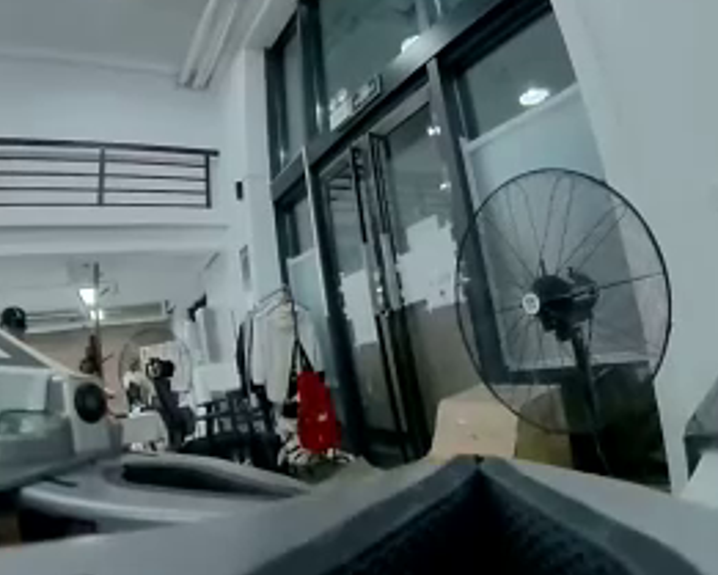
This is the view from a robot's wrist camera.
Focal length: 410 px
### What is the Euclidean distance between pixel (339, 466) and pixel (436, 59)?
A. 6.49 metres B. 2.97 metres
B.

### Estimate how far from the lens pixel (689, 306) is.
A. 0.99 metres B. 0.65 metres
A.

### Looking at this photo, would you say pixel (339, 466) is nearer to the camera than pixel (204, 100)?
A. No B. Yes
B.

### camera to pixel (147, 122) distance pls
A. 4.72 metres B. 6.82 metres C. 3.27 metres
A.

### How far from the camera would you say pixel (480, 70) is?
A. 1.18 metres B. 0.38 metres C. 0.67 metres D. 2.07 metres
D.

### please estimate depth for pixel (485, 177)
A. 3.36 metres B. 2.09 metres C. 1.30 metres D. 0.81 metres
B.

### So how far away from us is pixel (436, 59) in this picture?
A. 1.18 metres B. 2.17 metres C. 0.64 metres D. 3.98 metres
B.

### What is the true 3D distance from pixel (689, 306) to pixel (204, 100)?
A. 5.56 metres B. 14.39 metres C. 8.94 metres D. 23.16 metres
A.

